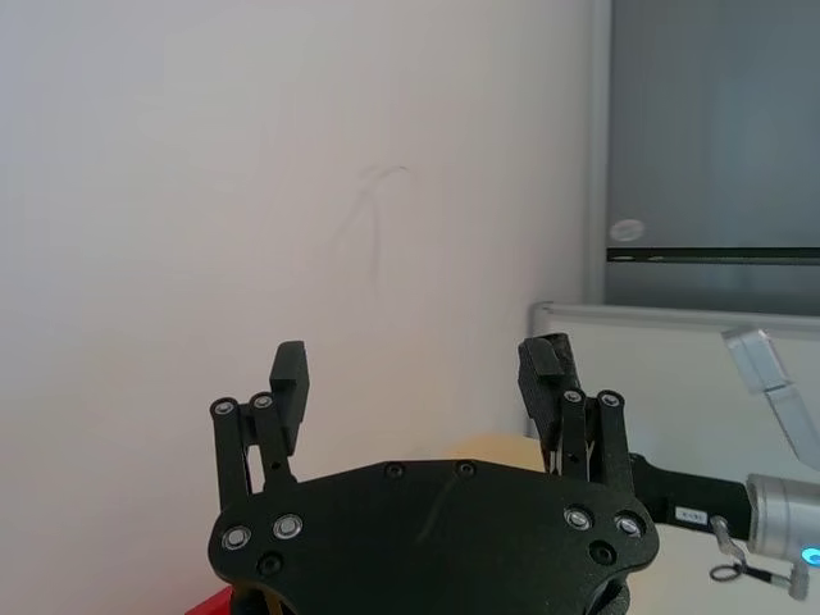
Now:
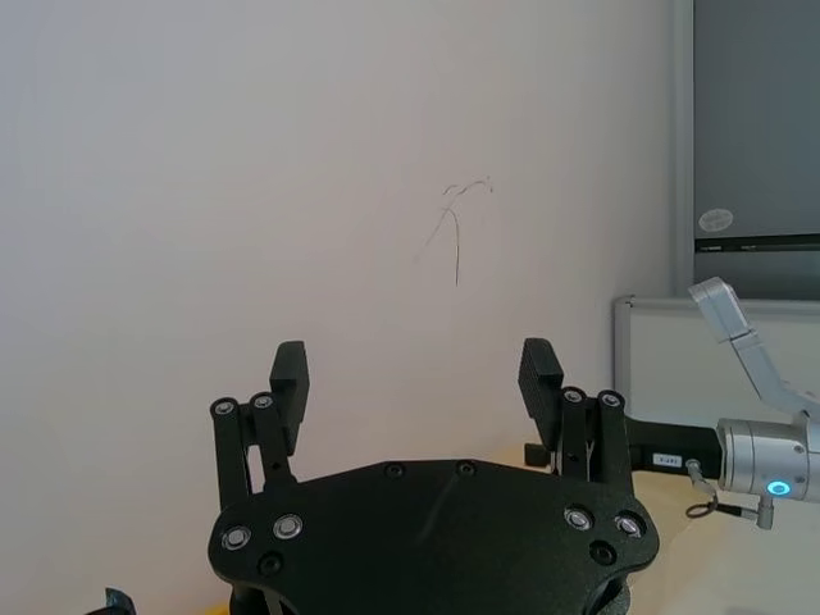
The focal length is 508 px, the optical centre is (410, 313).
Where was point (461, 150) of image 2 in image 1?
[383, 129]
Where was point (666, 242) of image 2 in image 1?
[581, 250]
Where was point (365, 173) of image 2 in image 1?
[270, 141]
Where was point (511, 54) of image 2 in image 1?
[439, 32]
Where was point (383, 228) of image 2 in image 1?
[290, 210]
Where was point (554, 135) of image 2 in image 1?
[479, 126]
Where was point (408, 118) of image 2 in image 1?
[323, 83]
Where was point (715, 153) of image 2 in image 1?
[628, 163]
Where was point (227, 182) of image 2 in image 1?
[79, 129]
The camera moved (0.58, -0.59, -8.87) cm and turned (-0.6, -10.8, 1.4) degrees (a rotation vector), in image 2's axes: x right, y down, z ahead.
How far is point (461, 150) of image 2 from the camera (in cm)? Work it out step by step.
Match in image 1: (383, 129)
Lens distortion: small
Corrected for the turn = (383, 129) rotated by (0.6, 10.8, -1.4) degrees = (475, 121)
Parallax in y = 121 − 150 = -29 px
Pixels from centre = 121 − 313 = -192 px
Depth = (focal length × move down − pixels from centre × move ahead) ÷ parallax = (508 × (-0.59) − (-192) × (-8.87)) ÷ (-29) = (-299.72 − 1703.04) ÷ (-29) = -2002.76 ÷ (-29) = 69.1 cm
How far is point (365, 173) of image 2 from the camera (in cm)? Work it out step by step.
Match in image 1: (270, 141)
Lens distortion: small
Corrected for the turn = (270, 141) rotated by (0.6, 10.8, -1.4) degrees = (365, 143)
Parallax in y = 143 − 173 = -30 px
Pixels from centre = 143 − 313 = -170 px
Depth = (focal length × move down − pixels from centre × move ahead) ÷ parallax = (508 × (-0.59) − (-170) × (-8.87)) ÷ (-30) = (-299.72 − 1507.9) ÷ (-30) = -1807.62 ÷ (-30) = 60.3 cm
